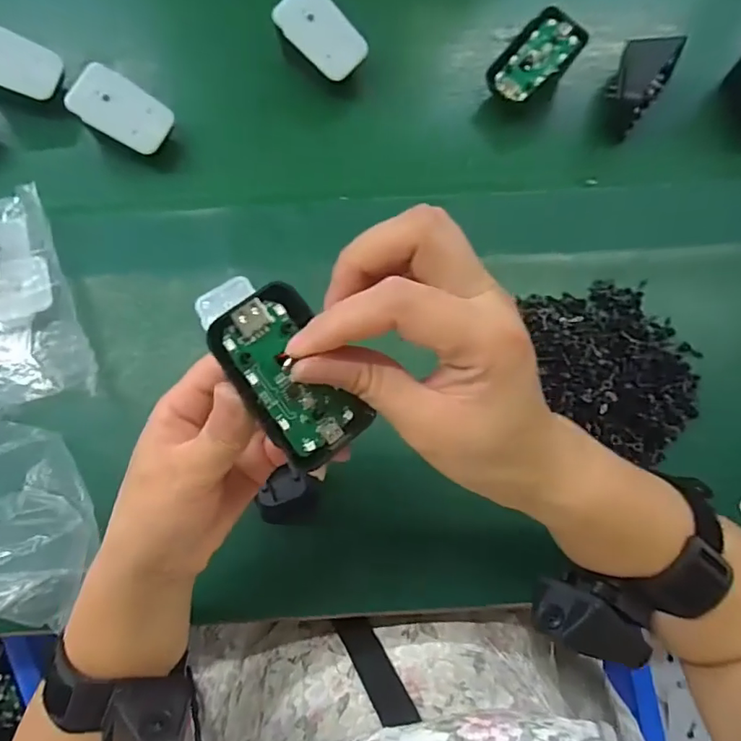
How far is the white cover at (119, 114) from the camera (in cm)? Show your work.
Endpoints: (76, 80), (165, 139)
True span ≈ 8.0 cm
Span in pixels = √((165 − 76)² + (139 − 80)²) = 107 px
Focal length ≈ 520 px
Distance from the camera = focal length × true span ÷ span in pixels = 520 × 8.0 ÷ 107 = 38.9 cm
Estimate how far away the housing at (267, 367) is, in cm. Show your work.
Endpoints: (240, 300), (339, 451)
True span ≈ 7.3 cm
Span in pixels = √((339 − 240)² + (451 − 300)²) = 181 px
Distance from the camera = focal length × true span ÷ span in pixels = 520 × 7.3 ÷ 181 = 21.0 cm
